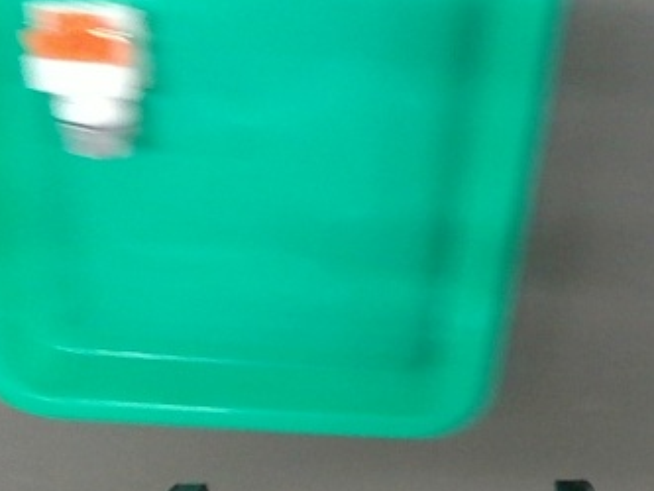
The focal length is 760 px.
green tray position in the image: (525,75)
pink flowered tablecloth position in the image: Pink flowered tablecloth not visible.
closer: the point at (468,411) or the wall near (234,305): Wall not found.
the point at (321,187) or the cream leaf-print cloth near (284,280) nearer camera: Not found.
